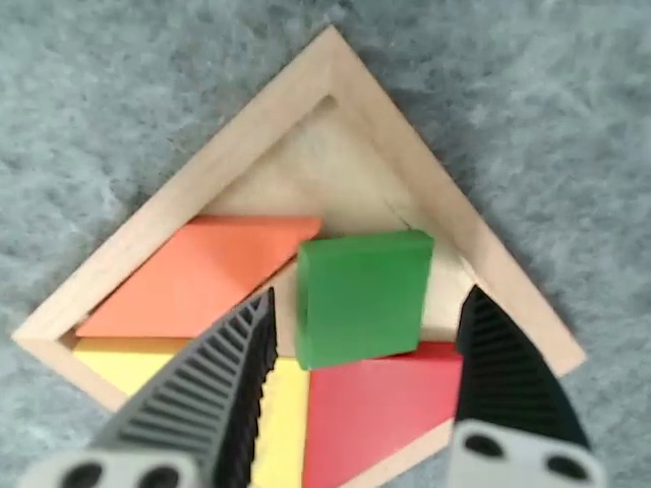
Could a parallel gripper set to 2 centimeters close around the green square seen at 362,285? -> no
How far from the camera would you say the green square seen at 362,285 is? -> The depth is 11.8 centimeters.
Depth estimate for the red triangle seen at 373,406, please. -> I'd estimate 14.4 centimeters.
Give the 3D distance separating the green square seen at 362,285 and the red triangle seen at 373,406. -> About 4.8 centimeters.
